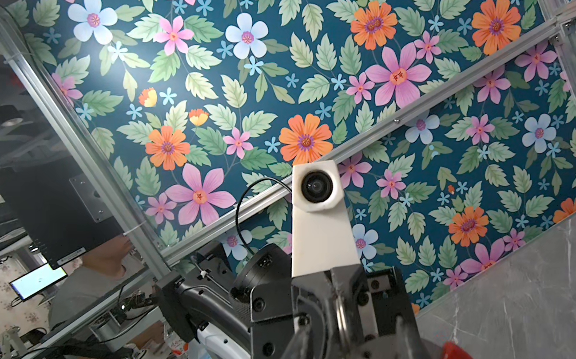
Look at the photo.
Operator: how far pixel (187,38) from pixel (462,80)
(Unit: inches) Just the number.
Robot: 23
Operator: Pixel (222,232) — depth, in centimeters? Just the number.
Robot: 72
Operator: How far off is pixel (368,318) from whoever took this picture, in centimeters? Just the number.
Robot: 19
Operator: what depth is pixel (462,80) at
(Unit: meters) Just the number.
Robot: 0.59
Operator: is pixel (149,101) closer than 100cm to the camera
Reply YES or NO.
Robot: YES
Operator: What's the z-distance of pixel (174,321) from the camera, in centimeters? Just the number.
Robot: 45
